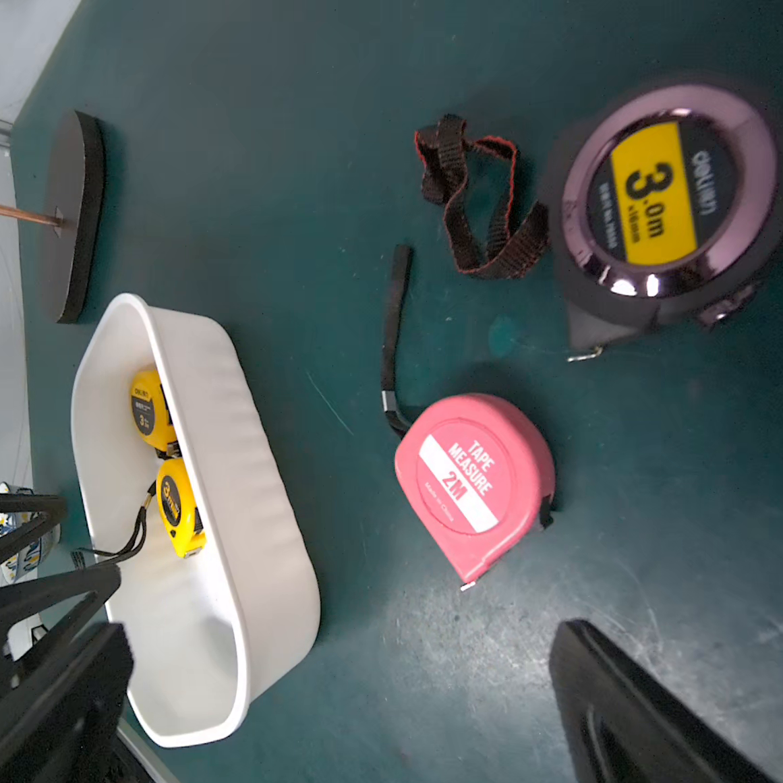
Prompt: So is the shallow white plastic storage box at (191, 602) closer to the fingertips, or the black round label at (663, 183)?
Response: the black round label

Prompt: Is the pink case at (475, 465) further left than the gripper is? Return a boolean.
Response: false

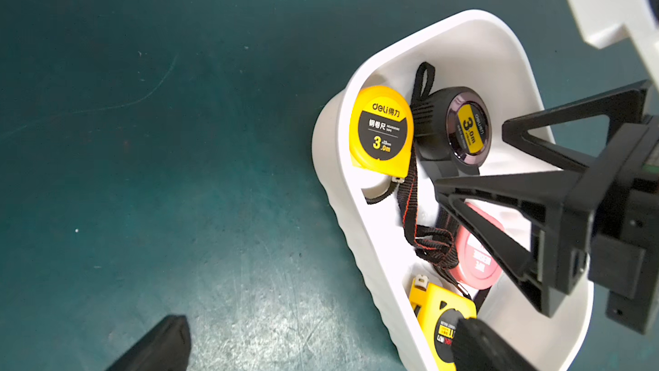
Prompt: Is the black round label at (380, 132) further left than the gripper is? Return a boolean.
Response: false

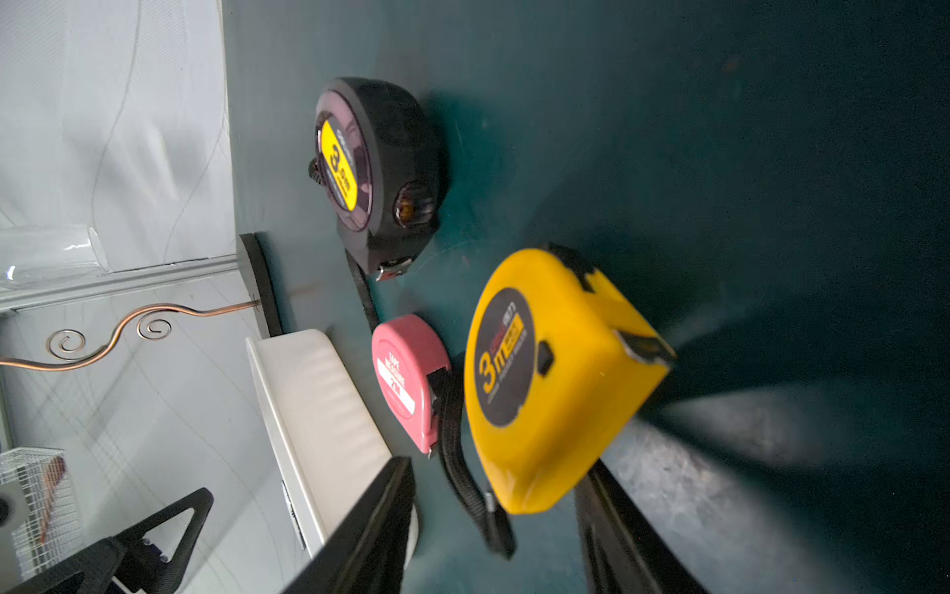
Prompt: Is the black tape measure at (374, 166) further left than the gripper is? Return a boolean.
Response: true

